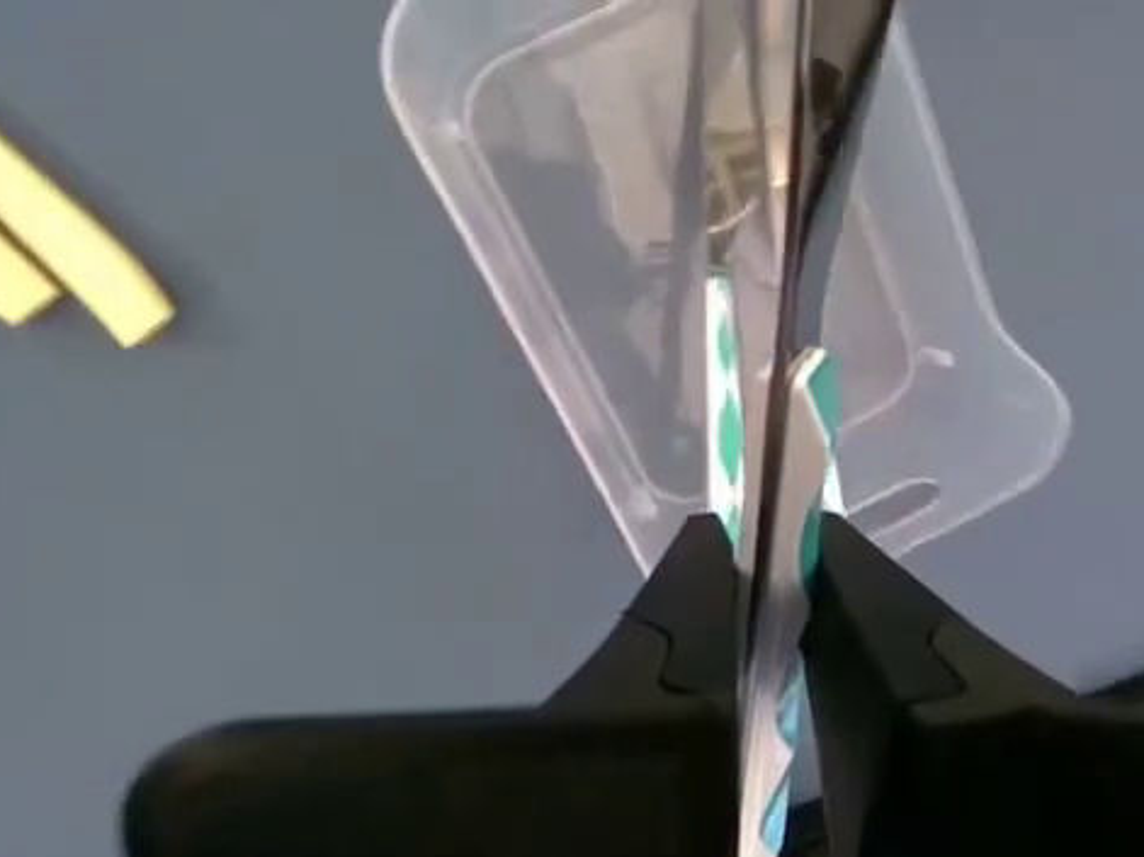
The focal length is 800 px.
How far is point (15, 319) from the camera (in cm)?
24.3
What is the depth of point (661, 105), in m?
0.27
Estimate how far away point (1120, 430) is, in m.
0.34
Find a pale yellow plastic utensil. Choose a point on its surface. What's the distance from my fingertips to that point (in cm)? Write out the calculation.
Where the fingertips would meet: at (762, 570), depth ≈ 10.9 cm
Pale yellow plastic utensil: at (69, 241), depth ≈ 24.1 cm
Forward = object depth − fingertip depth = 24.1 − 10.9 = 13.2 cm
Right of the fingertips ≈ -20.0 cm
Down from the fingertips ≈ -7.8 cm
Distance = √(forward² + right² + down²) = √(13.2² + (-20.0)² + (-7.8)²) = 25.2 cm
